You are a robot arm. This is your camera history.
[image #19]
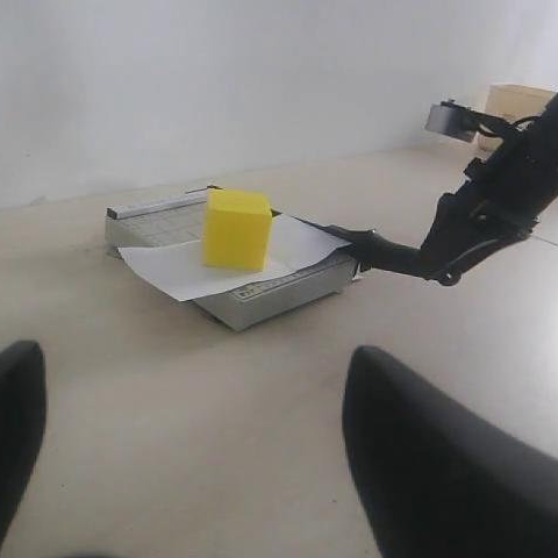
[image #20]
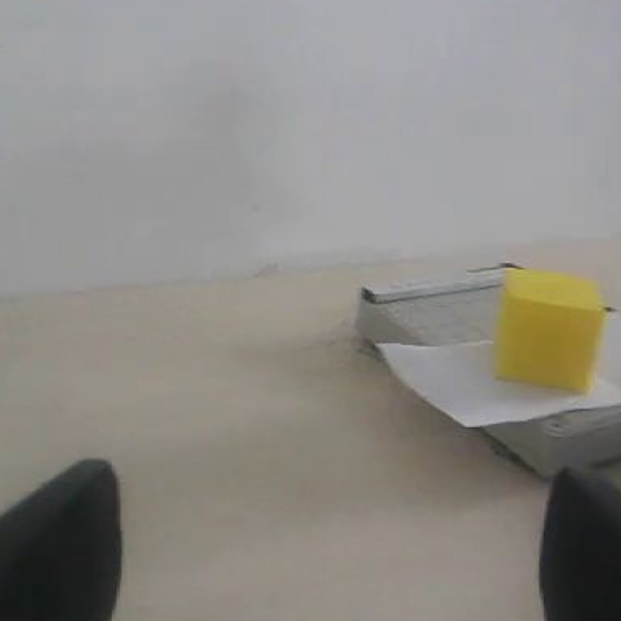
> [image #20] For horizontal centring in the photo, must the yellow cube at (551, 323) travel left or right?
left
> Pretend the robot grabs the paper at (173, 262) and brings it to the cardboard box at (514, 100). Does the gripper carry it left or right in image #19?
right
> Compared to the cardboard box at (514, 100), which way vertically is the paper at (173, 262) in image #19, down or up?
down
